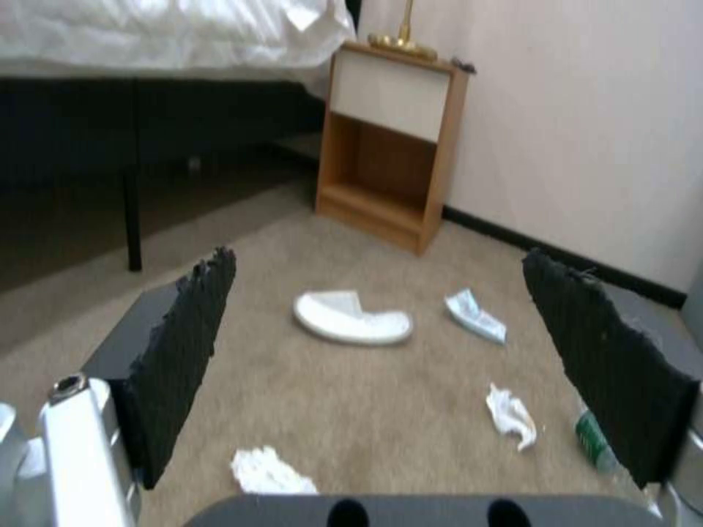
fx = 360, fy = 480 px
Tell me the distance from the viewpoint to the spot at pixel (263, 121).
roughly 104.6 centimeters
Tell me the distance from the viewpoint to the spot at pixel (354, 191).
roughly 132.2 centimeters
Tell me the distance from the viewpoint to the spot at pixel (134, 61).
roughly 60.9 centimeters
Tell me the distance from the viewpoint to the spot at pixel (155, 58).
roughly 64.0 centimeters
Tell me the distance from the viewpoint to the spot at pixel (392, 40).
roughly 109.7 centimeters
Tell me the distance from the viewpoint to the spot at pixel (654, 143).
roughly 115.1 centimeters
